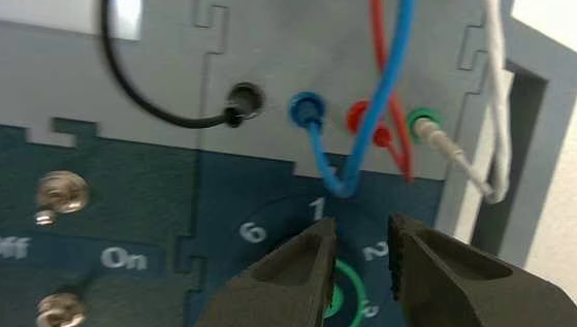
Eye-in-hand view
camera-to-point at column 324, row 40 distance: 16.1 centimetres
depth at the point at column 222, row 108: 16.9 centimetres
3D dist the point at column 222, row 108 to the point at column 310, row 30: 4.4 centimetres
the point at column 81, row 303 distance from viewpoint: 19.4 centimetres
